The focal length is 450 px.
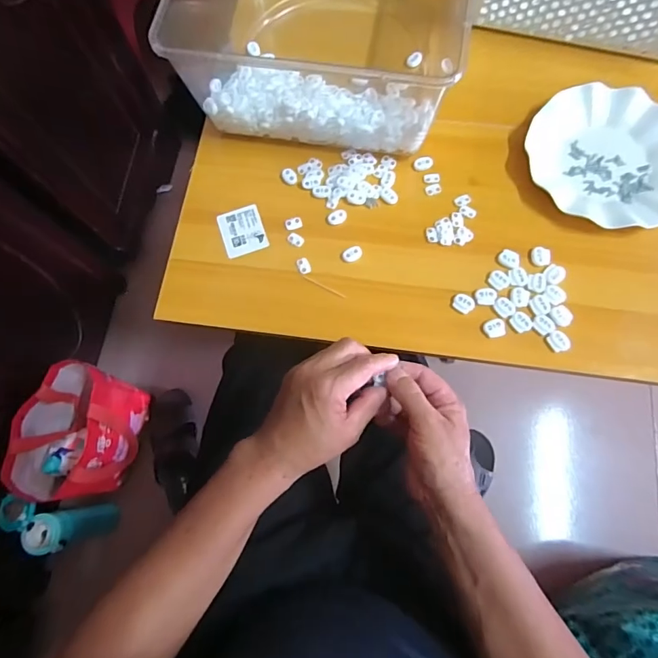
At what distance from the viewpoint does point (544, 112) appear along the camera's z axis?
0.514 metres

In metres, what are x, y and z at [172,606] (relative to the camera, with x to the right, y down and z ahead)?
(-0.124, 0.219, 0.355)

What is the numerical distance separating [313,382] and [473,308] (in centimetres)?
21.5

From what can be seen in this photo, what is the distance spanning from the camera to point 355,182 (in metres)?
0.522

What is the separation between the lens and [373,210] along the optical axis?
0.518 metres

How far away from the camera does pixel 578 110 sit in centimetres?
52.7

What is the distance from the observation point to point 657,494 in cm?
88.4

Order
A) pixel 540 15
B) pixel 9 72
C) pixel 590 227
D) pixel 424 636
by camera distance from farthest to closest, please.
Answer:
pixel 9 72, pixel 540 15, pixel 590 227, pixel 424 636

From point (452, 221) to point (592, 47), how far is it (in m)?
0.305

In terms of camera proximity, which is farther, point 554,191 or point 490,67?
point 490,67

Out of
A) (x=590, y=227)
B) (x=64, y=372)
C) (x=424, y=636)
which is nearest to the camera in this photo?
(x=424, y=636)

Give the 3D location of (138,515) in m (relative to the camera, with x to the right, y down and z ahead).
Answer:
(-0.387, 0.378, 0.912)

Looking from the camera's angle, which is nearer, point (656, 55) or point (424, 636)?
point (424, 636)

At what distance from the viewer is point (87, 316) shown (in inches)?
35.18

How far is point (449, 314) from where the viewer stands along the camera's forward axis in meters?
0.483

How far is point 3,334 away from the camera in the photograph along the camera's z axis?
28.99 inches

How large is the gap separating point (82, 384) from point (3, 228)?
11.51 inches

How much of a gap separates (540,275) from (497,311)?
6.4 cm

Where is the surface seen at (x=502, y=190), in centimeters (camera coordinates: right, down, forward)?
(20.5, -16.3, 52.2)

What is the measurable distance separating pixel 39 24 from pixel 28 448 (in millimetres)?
666

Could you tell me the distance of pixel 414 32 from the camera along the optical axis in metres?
0.591

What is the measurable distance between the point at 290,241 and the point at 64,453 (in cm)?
61.9
